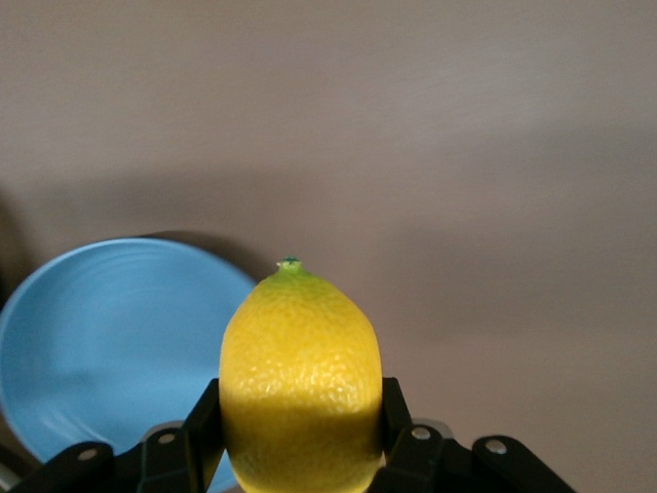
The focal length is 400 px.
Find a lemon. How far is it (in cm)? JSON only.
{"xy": [300, 365], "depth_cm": 12.7}
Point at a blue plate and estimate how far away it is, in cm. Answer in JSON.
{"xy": [113, 331], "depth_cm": 26.4}
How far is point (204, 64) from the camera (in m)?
0.236
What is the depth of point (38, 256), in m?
0.256
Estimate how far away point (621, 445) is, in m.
0.320
